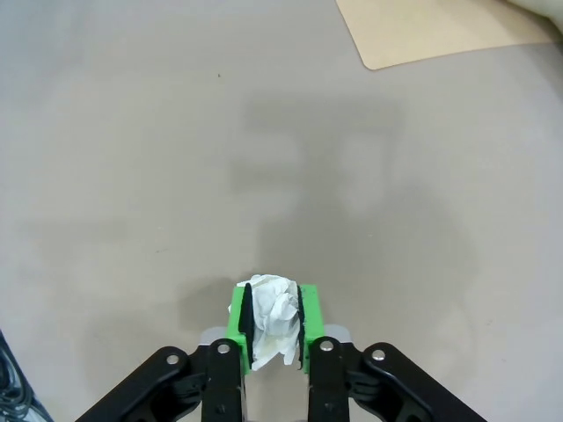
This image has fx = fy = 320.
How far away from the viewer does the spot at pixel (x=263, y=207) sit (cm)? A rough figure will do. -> ~16cm
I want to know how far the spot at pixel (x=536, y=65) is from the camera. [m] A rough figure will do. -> ~0.13m
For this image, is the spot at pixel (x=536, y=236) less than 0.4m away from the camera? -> yes
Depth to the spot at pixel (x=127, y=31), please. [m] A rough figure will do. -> ~0.15m
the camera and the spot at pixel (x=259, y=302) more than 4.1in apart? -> yes
